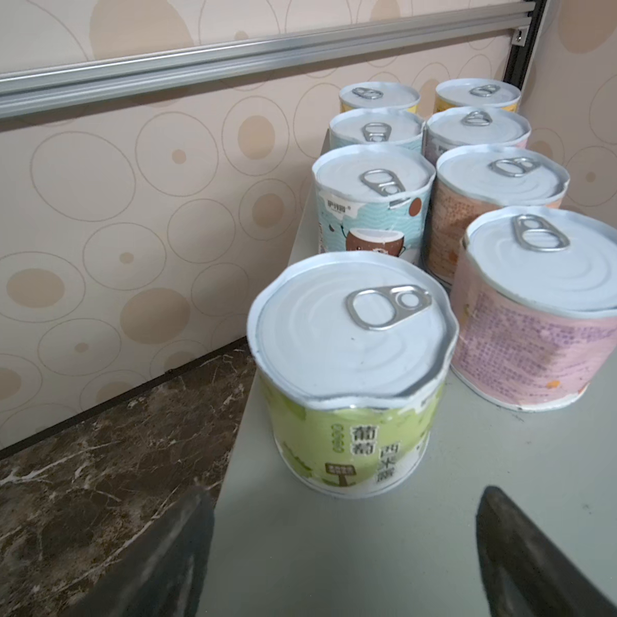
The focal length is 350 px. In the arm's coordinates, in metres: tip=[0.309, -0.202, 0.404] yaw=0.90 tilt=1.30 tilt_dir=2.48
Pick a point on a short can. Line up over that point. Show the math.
Short can: at (353, 324)
Going straight down, the gripper lands at: (343, 561)
Error right in the picture ≈ 0.005 m
Error up in the picture ≈ 0.053 m
Picture right, in the arm's axes = (cos(yaw), sin(yaw)) = (cos(0.90), sin(0.90)) = (0.622, 0.783)
Picture up, in the arm's axes = (-sin(yaw), cos(yaw)) = (-0.783, 0.622)
Move = error right * picture right + error up * picture up = 0.005 * (0.622, 0.783) + 0.053 * (-0.783, 0.622) = (-0.038, 0.037) m
New position = tip + move = (0.309, -0.202) + (-0.038, 0.037) = (0.271, -0.165) m
Length of the move = sqrt((-0.038)^2 + 0.037^2) = 0.053 m
Already lined up (within 0.02 m)? 0.053 >= 0.02, so no
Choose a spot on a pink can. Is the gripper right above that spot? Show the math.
Pink can: at (555, 281)
Going straight down, the gripper lands at: (343, 561)
Error right in the picture ≈ 0.088 m
Error up in the picture ≈ 0.074 m
Picture right, in the arm's axes = (cos(yaw), sin(yaw)) = (cos(0.90), sin(0.90)) = (0.622, 0.783)
Picture up, in the arm's axes = (-sin(yaw), cos(yaw)) = (-0.783, 0.622)
Move = error right * picture right + error up * picture up = 0.088 * (0.622, 0.783) + 0.074 * (-0.783, 0.622) = (-0.003, 0.115) m
New position = tip + move = (0.309, -0.202) + (-0.003, 0.115) = (0.306, -0.087) m
Length of the move = sqrt((-0.003)^2 + 0.115^2) = 0.115 m
Lined up (within 0.02 m)? 0.115 >= 0.02, so no
